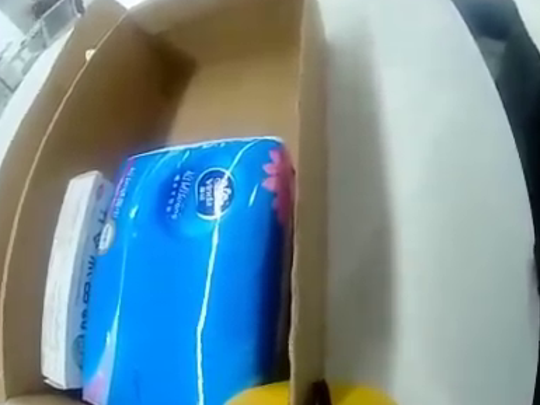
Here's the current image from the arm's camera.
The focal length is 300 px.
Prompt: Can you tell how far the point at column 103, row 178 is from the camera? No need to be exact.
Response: Close to 6 inches.

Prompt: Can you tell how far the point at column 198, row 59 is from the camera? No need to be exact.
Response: Close to 9 inches.

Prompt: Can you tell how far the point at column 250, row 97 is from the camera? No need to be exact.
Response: Close to 8 inches.

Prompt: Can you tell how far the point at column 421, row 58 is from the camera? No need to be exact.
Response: Close to 8 inches.

